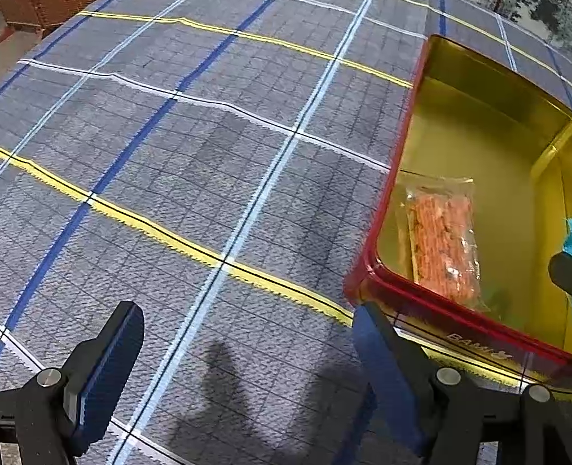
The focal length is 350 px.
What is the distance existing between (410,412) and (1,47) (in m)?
2.374

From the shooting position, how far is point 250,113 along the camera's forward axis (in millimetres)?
248

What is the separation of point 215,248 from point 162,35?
0.244 metres

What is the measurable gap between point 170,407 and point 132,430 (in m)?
0.024

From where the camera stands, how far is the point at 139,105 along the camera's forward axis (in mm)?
246

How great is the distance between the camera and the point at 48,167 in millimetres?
213

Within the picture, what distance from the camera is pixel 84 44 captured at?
0.943 feet

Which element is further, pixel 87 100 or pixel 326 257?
pixel 87 100

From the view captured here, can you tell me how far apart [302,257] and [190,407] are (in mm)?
102

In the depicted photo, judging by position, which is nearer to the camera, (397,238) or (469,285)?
(469,285)

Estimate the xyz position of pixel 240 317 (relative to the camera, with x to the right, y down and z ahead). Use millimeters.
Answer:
(-24, 45, 180)

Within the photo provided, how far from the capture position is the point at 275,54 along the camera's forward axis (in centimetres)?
28.6

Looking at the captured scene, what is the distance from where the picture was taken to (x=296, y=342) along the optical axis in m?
0.175

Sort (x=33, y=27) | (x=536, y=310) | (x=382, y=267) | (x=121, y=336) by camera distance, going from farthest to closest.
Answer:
(x=33, y=27)
(x=536, y=310)
(x=382, y=267)
(x=121, y=336)

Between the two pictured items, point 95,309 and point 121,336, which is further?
point 95,309

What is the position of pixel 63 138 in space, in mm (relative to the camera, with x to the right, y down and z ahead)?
(-174, -73, 225)

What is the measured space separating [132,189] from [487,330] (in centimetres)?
22.2

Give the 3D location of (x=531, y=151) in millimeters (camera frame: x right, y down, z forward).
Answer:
(235, -72, 263)

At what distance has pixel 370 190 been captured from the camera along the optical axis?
224 mm

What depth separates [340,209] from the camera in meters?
0.215

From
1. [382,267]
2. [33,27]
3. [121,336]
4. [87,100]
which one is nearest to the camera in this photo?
[121,336]

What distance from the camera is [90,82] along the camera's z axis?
25.8cm

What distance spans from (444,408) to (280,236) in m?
0.146
